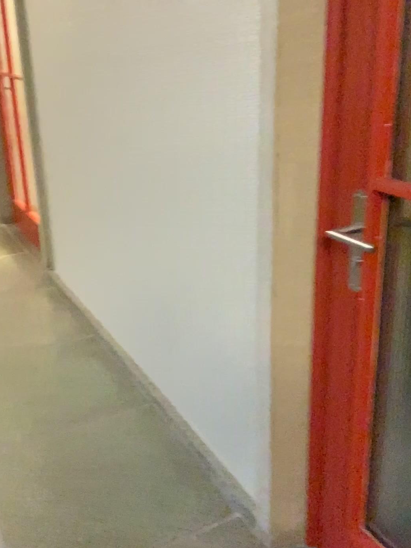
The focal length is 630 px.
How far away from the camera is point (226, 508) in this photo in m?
1.99

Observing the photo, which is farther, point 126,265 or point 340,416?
point 126,265

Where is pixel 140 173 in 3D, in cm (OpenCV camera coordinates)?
(-23, -36, 225)

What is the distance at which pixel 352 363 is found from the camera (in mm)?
1464

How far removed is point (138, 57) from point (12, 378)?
1.44 m

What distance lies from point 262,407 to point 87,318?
5.46ft

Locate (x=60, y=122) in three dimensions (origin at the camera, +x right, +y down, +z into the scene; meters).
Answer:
(-0.70, -0.73, 3.04)

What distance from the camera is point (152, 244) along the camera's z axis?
228 centimetres

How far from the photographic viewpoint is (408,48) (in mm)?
1186

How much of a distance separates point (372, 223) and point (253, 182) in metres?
0.35

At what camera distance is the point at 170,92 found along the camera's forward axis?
6.28 ft

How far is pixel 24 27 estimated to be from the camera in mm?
3303

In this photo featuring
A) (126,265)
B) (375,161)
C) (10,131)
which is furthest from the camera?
(10,131)

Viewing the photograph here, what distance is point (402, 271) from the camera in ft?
4.87

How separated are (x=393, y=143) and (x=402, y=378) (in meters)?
0.98

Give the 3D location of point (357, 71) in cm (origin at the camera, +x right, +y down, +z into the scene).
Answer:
(31, -41, 126)

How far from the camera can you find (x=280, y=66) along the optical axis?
4.47ft

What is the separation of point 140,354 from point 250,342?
94cm

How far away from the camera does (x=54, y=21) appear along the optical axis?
282 centimetres

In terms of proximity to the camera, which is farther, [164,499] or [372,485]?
[164,499]

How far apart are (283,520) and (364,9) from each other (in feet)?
4.46

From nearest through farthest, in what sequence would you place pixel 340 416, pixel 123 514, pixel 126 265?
pixel 340 416
pixel 123 514
pixel 126 265
